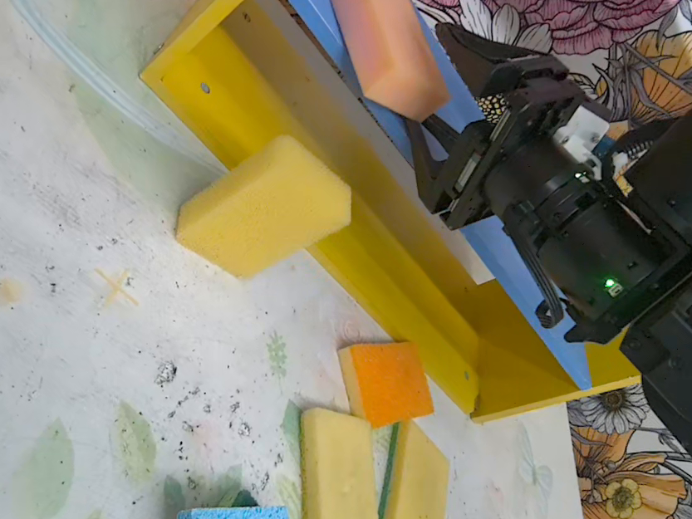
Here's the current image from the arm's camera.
what is distance of the point at [365, 41] to the camera
In inches, please.
Answer: ~15.0 inches
Now determine: the point at [81, 269] or the point at [508, 453], which is farther from the camera?
Answer: the point at [508, 453]
How far are the thick yellow sponge located at [263, 204] and the point at [228, 183] from each other, in inches?
Answer: ~1.1 inches
need distance the point at [365, 41] to the point at [433, 420]
In inches, please.
Answer: ~14.8 inches
Would you say the thick yellow sponge located at [263, 204] or the point at [445, 353] is farther from the camera?
Answer: the point at [445, 353]
Estimate how far from the lens the point at [228, 183] is. In inches, please.
Answer: ~14.6 inches
